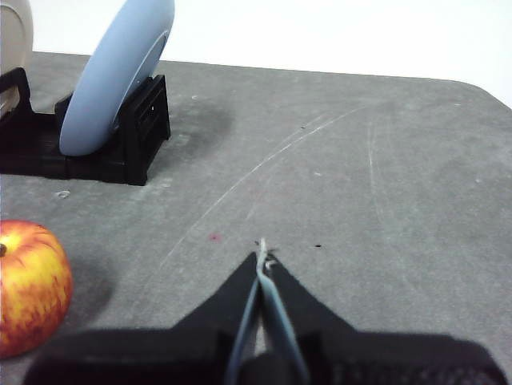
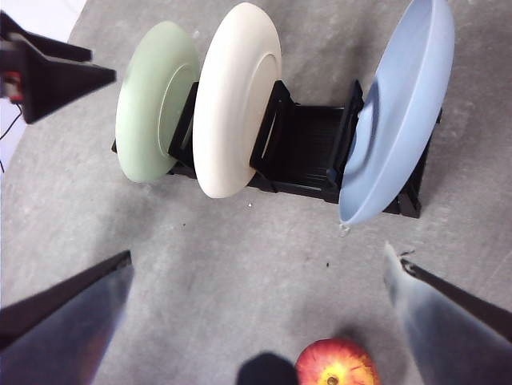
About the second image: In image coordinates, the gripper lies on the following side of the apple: left.
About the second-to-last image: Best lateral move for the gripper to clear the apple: right.
